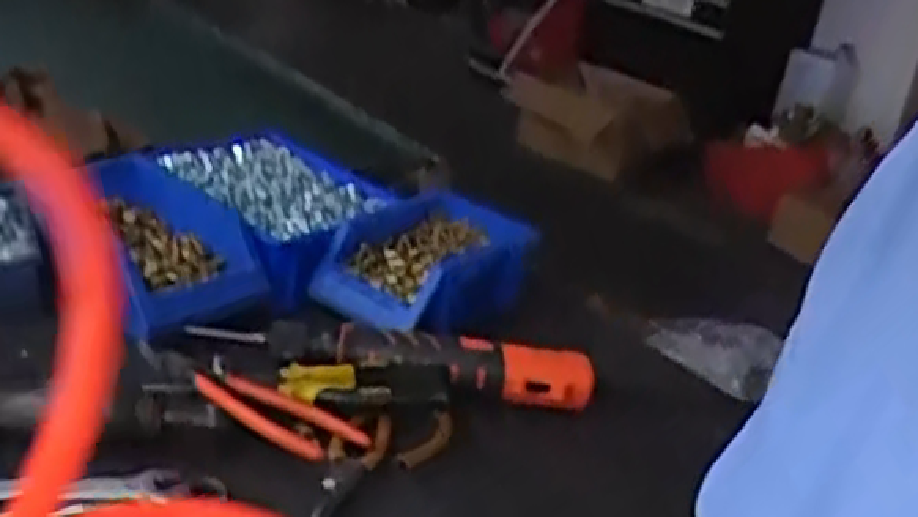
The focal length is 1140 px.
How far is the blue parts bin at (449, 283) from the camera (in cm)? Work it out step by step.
Edge pixels: (321, 260), (532, 260)
Physical size ≈ 15.9 cm
Size in the image = 532 - 321 = 211 px
Depth = focal length * physical size / size in the image = 1140 * 15.9 / 211 = 85.9 cm
